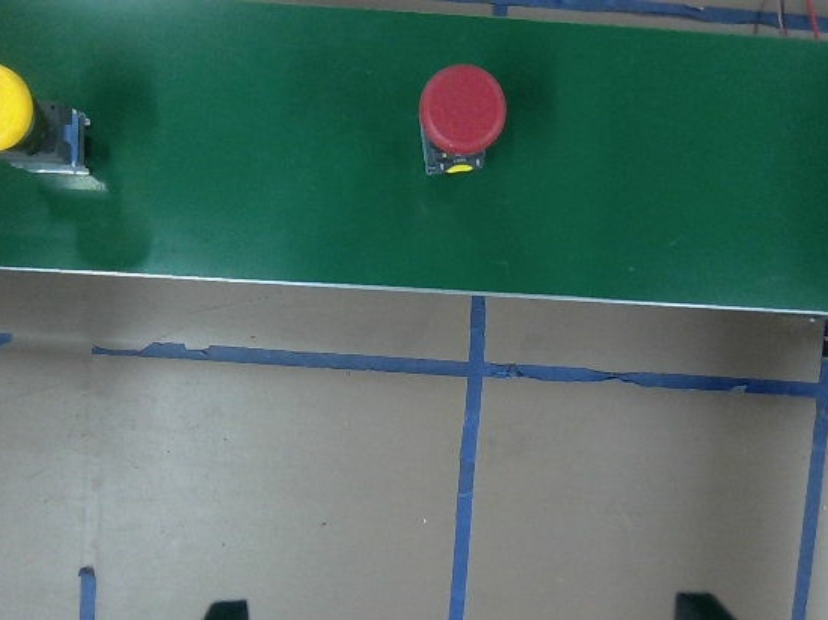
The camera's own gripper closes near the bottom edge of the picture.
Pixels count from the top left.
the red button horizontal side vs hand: Right
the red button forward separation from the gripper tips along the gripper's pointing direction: 18cm
